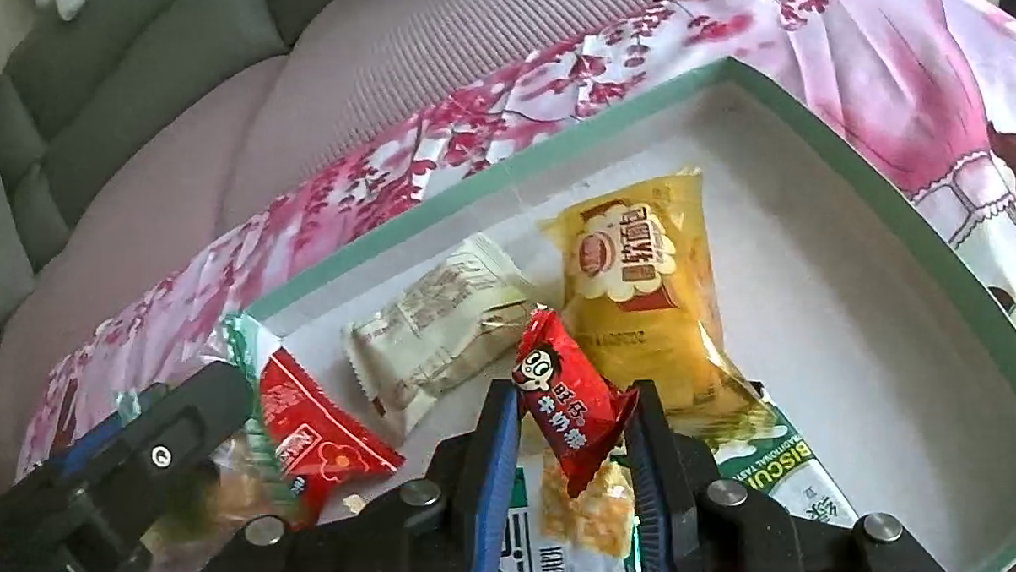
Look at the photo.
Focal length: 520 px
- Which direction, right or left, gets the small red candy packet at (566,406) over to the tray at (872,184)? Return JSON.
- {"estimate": "right"}
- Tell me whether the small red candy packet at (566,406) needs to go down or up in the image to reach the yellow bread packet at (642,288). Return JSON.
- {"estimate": "up"}
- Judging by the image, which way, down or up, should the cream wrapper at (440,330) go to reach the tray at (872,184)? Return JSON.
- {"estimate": "up"}
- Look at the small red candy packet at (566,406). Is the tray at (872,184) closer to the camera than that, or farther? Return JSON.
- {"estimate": "farther"}
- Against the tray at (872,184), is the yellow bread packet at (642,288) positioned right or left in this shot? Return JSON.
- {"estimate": "left"}
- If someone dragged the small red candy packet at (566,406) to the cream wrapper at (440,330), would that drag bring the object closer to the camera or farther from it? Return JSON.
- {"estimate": "farther"}
